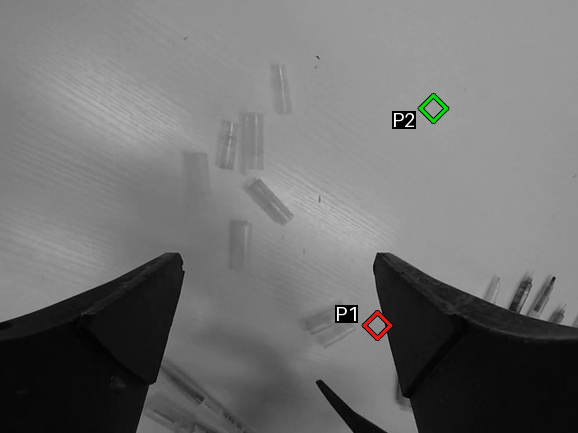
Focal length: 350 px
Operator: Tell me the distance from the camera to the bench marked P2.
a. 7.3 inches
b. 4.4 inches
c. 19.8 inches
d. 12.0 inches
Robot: d. 12.0 inches
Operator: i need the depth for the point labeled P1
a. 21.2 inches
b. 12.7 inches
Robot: b. 12.7 inches
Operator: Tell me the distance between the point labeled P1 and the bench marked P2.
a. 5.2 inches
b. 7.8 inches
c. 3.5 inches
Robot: b. 7.8 inches
